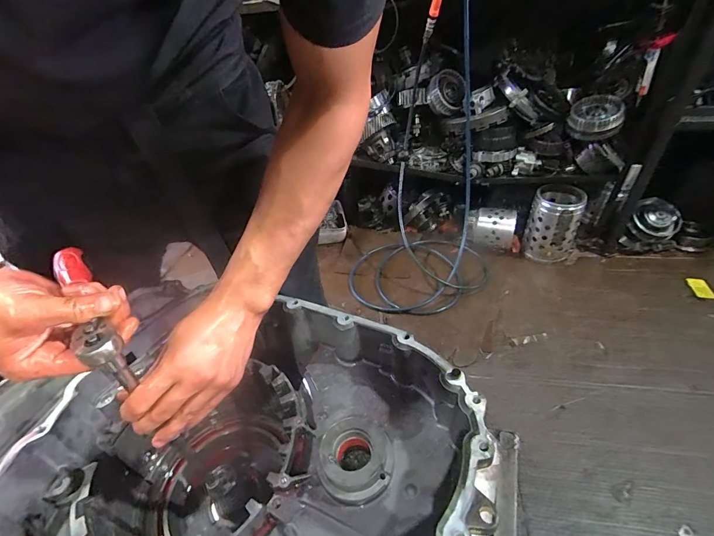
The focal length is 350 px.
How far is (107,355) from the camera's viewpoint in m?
0.272

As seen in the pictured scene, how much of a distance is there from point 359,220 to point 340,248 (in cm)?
21.7

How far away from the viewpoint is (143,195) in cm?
41.8

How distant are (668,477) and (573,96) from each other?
4.798ft

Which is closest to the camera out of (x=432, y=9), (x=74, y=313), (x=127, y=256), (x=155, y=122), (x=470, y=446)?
(x=74, y=313)

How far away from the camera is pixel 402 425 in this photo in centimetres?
40.7

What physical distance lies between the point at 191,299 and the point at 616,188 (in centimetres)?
187.1

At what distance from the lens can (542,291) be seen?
132.6 cm

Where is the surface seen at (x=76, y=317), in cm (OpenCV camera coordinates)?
(-22.0, 3.9, 27.3)

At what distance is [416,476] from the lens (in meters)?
0.365

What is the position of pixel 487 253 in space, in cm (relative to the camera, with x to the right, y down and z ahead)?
(54.4, -6.2, 144.9)

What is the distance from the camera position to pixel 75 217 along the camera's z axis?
411 millimetres

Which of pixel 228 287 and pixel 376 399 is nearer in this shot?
pixel 228 287

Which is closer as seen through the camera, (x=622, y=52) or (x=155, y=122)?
(x=155, y=122)

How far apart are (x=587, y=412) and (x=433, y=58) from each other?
1382 mm

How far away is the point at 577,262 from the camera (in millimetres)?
1434

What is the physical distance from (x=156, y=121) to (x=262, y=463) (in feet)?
1.660

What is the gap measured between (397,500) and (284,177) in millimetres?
339

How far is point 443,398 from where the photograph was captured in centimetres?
37.6

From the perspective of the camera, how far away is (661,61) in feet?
4.888

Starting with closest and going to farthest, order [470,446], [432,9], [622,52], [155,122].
[470,446] < [155,122] < [432,9] < [622,52]

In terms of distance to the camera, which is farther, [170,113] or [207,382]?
[170,113]

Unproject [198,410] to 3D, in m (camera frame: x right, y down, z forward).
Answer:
(-0.156, 0.141, 0.344)
